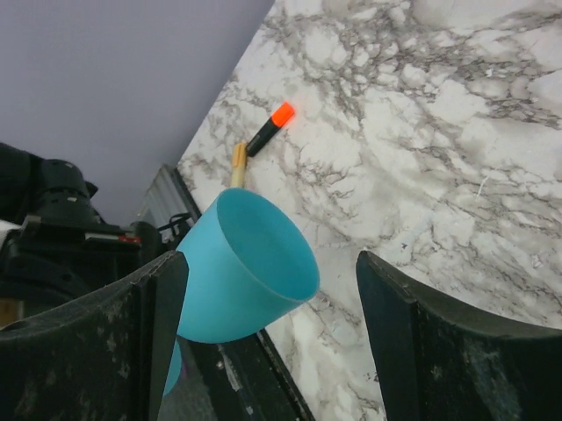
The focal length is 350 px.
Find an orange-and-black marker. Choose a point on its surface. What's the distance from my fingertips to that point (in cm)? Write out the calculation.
Where the fingertips would meet: at (270, 258), depth ≈ 14.9 cm
Orange-and-black marker: at (282, 116), depth ≈ 53.0 cm
Forward = object depth - fingertip depth = 53.0 - 14.9 = 38.1 cm
Right of the fingertips ≈ 0.4 cm
Down from the fingertips ≈ -16.9 cm
Total distance = sqrt(forward^2 + right^2 + down^2) = sqrt(38.1^2 + 0.4^2 + (-16.9)^2) = 41.7 cm
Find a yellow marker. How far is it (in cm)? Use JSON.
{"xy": [239, 155], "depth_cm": 58.0}
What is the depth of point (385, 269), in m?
0.11
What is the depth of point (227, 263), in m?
0.18
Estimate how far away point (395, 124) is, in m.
0.41
